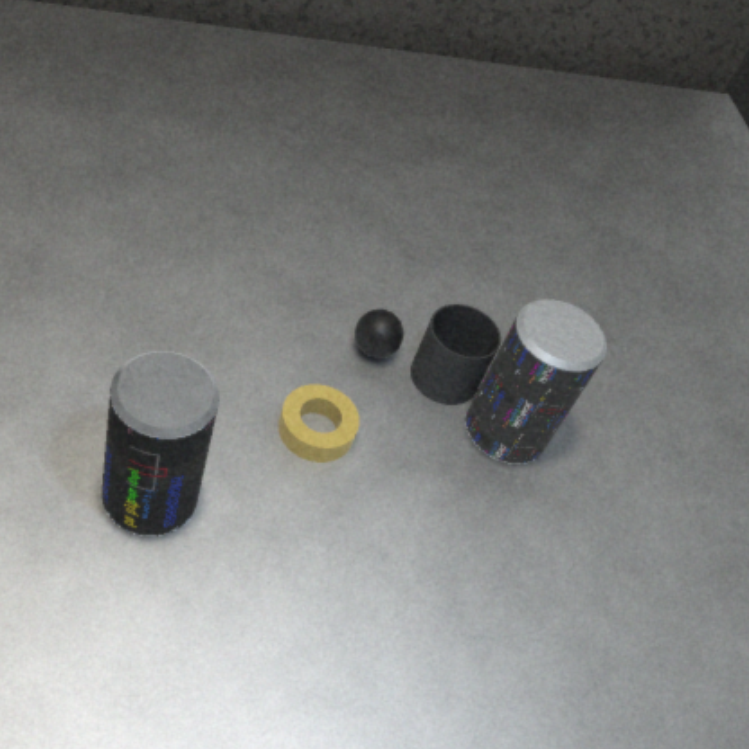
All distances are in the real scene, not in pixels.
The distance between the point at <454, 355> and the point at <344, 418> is 3.8 inches.
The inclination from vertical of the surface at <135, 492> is 0°.
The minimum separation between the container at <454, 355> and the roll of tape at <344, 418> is 2.7 inches.
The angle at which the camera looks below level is 48°.
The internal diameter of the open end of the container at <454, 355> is 2.1 inches.
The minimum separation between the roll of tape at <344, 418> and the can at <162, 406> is 3.0 inches.
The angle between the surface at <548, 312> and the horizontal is 0°.
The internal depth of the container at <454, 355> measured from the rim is 2.1 inches.
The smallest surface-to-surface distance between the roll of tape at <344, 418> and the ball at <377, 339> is 2.1 inches.
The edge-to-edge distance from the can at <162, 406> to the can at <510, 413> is 8.7 inches.
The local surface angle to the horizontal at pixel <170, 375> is 0°.
